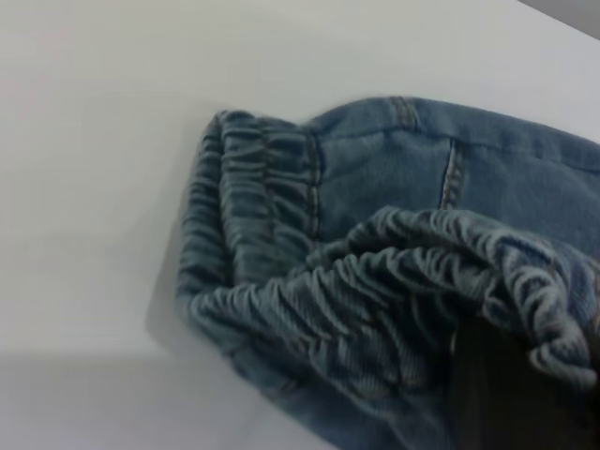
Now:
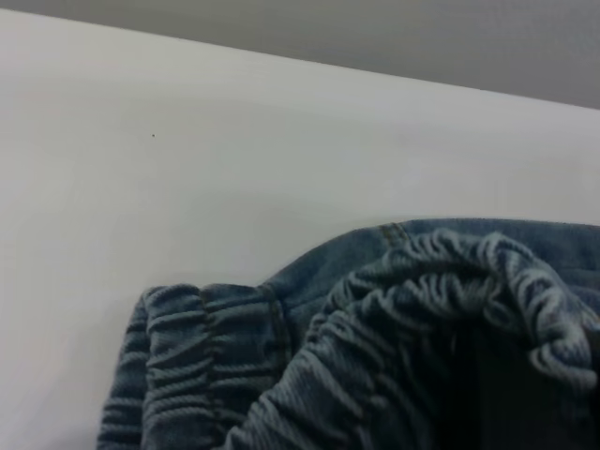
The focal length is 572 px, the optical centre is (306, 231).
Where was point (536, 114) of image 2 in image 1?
[535, 38]
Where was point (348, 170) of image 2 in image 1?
[381, 37]
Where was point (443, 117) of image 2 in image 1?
[462, 19]
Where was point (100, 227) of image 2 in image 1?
[194, 23]
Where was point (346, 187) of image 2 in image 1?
[377, 48]
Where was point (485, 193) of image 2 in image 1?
[480, 83]
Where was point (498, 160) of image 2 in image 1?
[496, 63]
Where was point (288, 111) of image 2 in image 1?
out of view
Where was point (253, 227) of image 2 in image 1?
[303, 57]
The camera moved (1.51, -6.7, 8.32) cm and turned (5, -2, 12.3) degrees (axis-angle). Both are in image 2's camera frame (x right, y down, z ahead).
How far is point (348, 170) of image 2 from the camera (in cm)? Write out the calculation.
Match in image 1: (381, 37)
Lens distortion: small
Corrected for the turn = (381, 37) rotated by (-5, 2, -12.3) degrees = (362, 77)
Parallax in y = 77 − 170 = -93 px
Pixels from centre = 77 − 231 = -154 px
Depth = (focal length × move down − pixels from centre × move ahead) / parallax = (572 × (-6.7) − (-154) × 8.32) / (-93) = (-3832.4 − (-1281.28)) / (-93) = -2551.12 / (-93) = 27.4 cm
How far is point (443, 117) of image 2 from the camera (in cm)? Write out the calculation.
Match in image 1: (462, 19)
Lens distortion: small
Corrected for the turn = (462, 19) rotated by (-5, 2, -12.3) degrees = (436, 43)
Parallax in y = 43 − 117 = -74 px
Pixels from centre = 43 − 231 = -188 px
Depth = (focal length × move down − pixels from centre × move ahead) / parallax = (572 × (-6.7) − (-188) × 8.32) / (-74) = (-3832.4 − (-1564.16)) / (-74) = -2268.24 / (-74) = 30.7 cm
